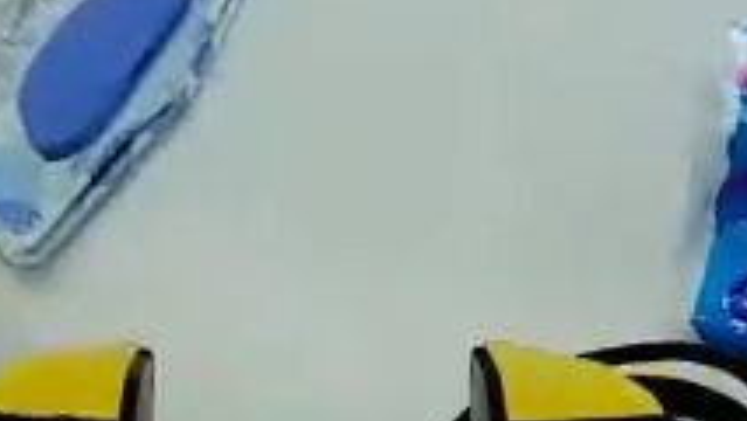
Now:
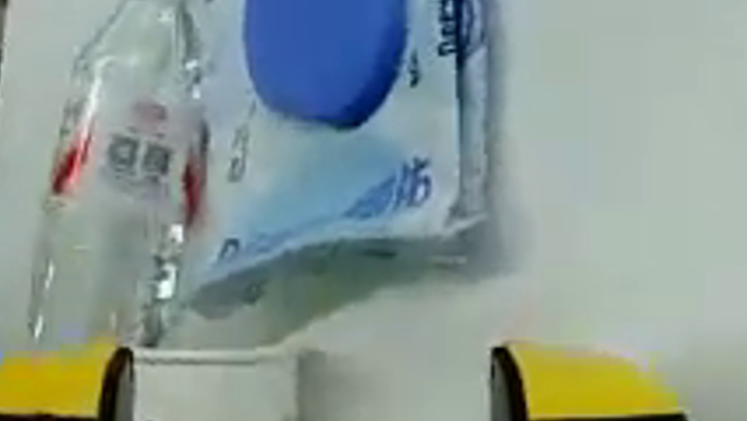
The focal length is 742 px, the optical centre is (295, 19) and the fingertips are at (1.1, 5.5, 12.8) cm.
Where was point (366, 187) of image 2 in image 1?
[11, 197]
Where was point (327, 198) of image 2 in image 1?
out of view
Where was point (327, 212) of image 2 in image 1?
out of view
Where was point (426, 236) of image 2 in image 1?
[6, 251]
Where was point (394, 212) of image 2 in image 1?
[6, 225]
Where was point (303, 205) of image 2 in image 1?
out of view
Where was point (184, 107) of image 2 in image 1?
out of view
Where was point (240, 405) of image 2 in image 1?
out of view
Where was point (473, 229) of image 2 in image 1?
[33, 265]
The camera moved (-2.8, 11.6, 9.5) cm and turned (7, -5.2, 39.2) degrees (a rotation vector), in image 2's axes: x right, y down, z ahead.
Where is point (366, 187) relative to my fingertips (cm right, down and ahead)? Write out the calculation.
In image 1: (11, 197)
Lens distortion: too large to triangulate
Estimated depth ≈ 19.4 cm
Right of the camera = (x - centre x) * depth / focal length = (366 - 295) * 19.4 / 742 = 1.9 cm
Down from the camera = (y - centre y) * depth / focal length = (187 - 19) * 19.4 / 742 = 4.4 cm
Offset = (right, down, depth) - fingertips = (1.9, 4.4, 19.4) - (1.1, 5.5, 12.8) = (0.8, -1.1, 6.6) cm
Would closing now pinch that exact spot? no
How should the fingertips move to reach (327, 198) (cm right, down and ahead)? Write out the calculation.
In image 1: out of view, so can't triangulate
Estimated depth ≈ 20.5 cm
Right of the camera ≈ 0.9 cm
Down from the camera ≈ 5.1 cm
Offset = (right, down, depth) - fingertips = (0.9, 5.1, 20.5) - (1.1, 5.5, 12.8) = (-0.2, -0.4, 7.7) cm
Would closing now pinch that exact spot? no
